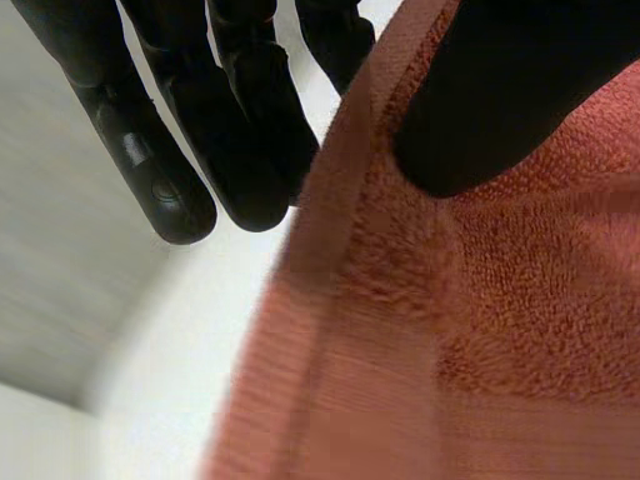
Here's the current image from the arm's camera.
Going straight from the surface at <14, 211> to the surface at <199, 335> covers 10.1 inches.
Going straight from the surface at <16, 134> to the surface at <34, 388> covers 11.9 inches.
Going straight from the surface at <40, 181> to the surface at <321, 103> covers 13.0 inches.
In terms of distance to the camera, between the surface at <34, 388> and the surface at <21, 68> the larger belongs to the surface at <34, 388>.
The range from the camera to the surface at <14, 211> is 21.1 inches.
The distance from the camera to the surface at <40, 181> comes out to 21.3 inches.
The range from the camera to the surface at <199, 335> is 19.5 inches.
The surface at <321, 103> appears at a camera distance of 22.4 inches.
